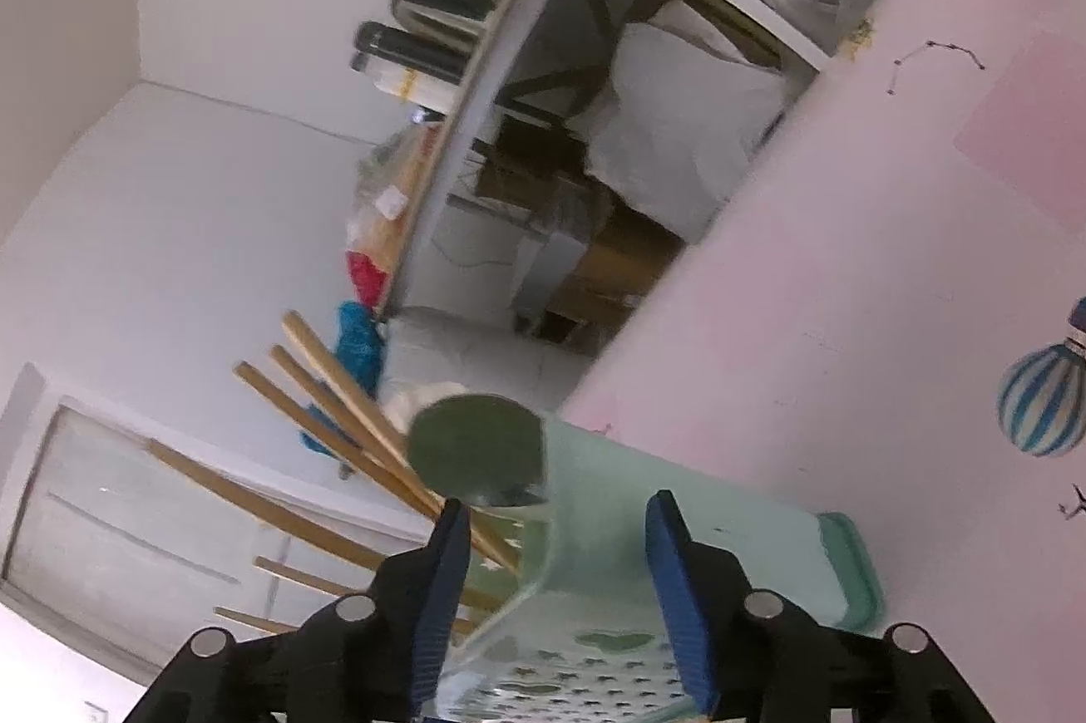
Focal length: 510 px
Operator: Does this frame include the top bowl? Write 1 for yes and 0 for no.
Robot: 0
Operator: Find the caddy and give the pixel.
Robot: (600,569)
